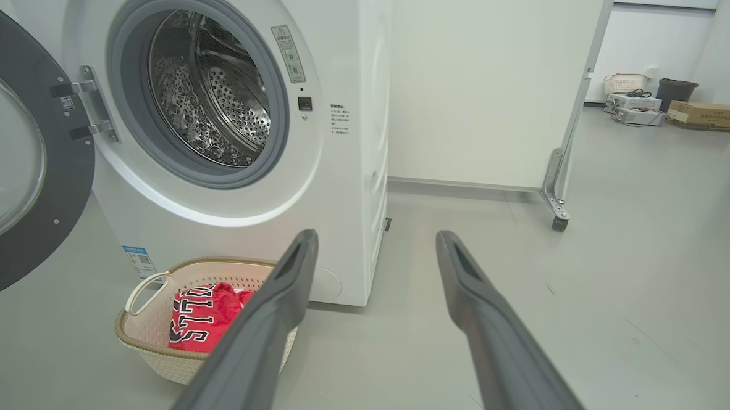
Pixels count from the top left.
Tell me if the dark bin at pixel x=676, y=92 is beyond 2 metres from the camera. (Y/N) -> Y
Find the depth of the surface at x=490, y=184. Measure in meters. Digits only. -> 1.169
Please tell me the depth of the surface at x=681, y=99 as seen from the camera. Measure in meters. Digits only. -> 2.500
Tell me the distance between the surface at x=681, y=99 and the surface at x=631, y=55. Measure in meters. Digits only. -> 0.577
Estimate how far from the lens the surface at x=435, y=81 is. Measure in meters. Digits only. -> 1.047
